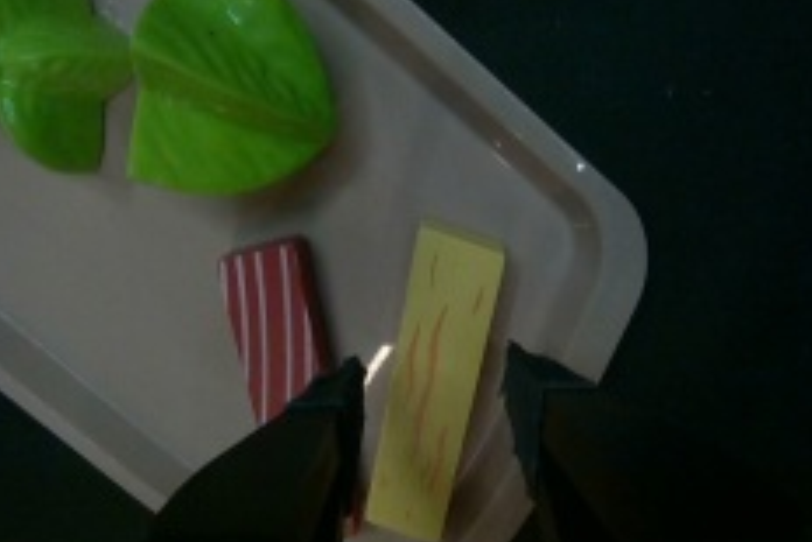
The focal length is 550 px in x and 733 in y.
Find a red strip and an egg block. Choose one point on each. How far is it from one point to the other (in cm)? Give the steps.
Red strip: at (281, 326), depth ≈ 16.5 cm
Egg block: at (435, 375), depth ≈ 16.2 cm
Gap in the image plane ≈ 4.7 cm
Depth gap = 16.5 - 16.2 = 0.3 cm
Straight-line distance = √(gap in the image plane² + depth gap²) = √(4.7² + 0.3²) = 4.7 cm
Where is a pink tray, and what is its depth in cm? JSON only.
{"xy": [572, 201], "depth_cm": 15.3}
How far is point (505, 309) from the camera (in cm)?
16.6
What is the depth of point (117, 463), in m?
0.184
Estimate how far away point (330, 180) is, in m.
0.164
